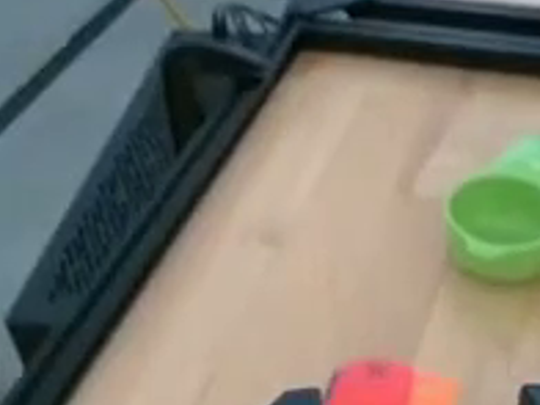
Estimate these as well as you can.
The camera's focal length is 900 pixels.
Query: Judging by depth only, is the spot at (39, 287) nearer to the viewer than the spot at (78, 1)? (yes/no)
Result: yes
Query: What's the front-to-back distance from the spot at (483, 276) to the spot at (370, 97), relative to the camera? Use cm.
Result: 15.8 cm
Query: What's the camera's distance to the spot at (37, 227)? Use cm.
Result: 191.5 cm
Query: What's the range from the camera to the spot at (20, 331)? Use cm.
Result: 89.3 cm
Query: Estimate the distance from the camera to the spot at (500, 139). Use cm.
Result: 58.6 cm
Query: Please give distance of the spot at (20, 331) from the spot at (370, 97). Use cm.
Result: 45.5 cm
